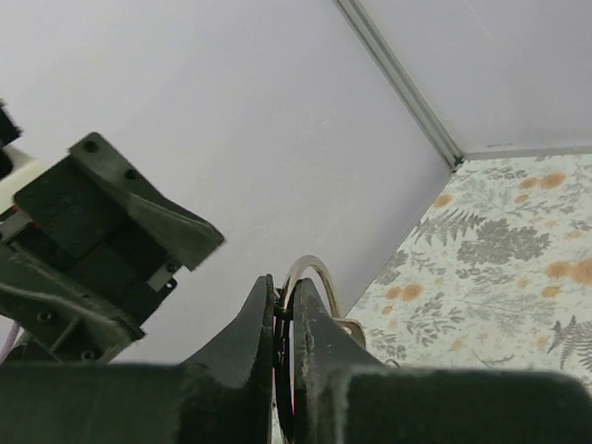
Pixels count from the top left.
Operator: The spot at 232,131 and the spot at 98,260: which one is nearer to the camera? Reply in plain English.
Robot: Closer: the spot at 98,260
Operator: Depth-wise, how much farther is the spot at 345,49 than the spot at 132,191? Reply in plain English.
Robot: 65.7cm more distance.
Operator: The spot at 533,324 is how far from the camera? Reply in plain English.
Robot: Roughly 58.1cm from the viewpoint.
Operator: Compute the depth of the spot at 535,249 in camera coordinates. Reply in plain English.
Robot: 66.8cm.
